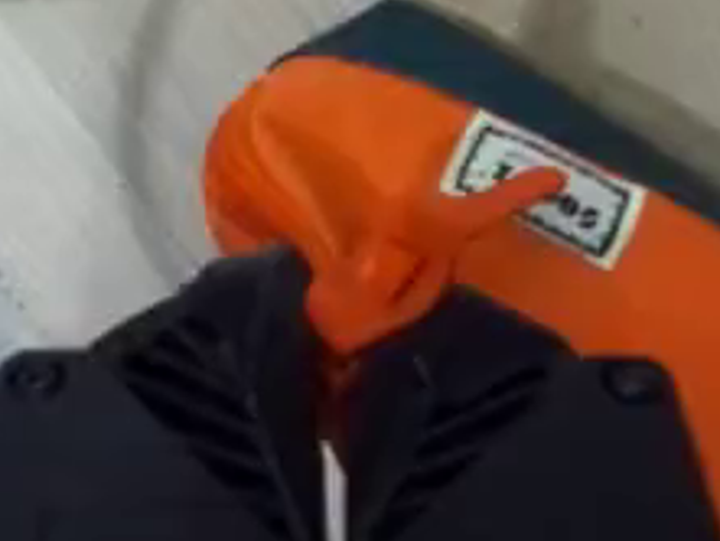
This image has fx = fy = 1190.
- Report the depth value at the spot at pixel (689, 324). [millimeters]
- Approximately 222 millimeters.
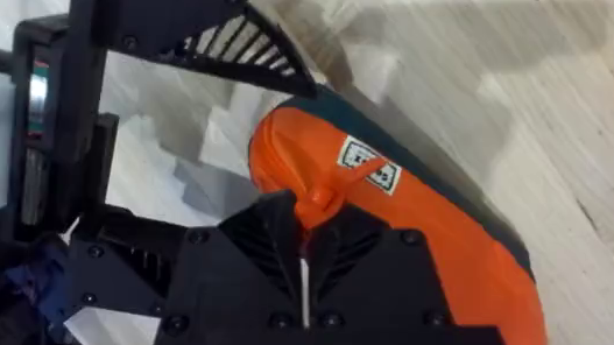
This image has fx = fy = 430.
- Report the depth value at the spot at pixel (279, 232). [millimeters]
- Approximately 173 millimeters.
